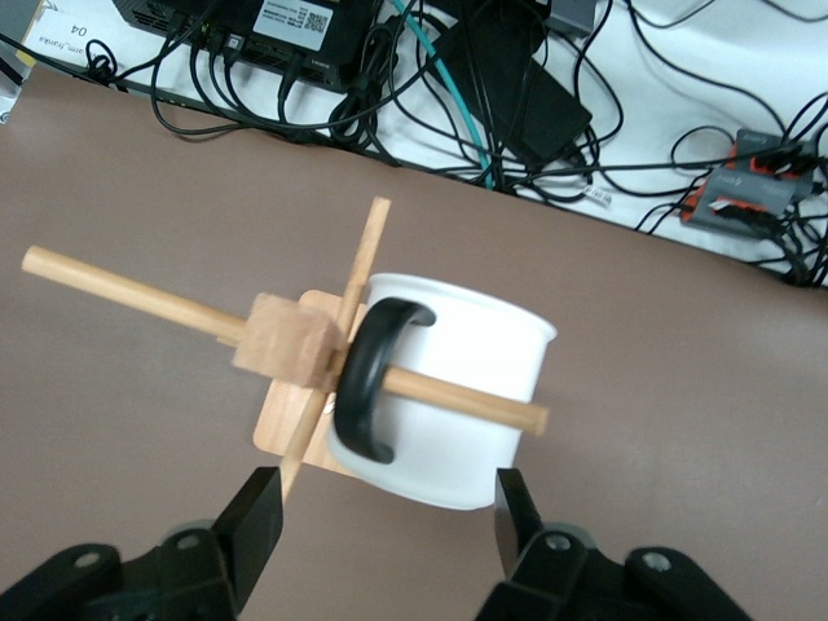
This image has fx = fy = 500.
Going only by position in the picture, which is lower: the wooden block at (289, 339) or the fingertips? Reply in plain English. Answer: In the picture, the fingertips appear lower than the wooden block at (289, 339).
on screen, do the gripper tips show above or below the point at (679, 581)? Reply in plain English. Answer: In the frame, the gripper tips are above the point at (679, 581).
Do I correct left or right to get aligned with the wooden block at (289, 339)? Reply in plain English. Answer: Left, as far as I can tell.
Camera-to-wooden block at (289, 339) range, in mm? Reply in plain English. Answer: Close to 163 mm.
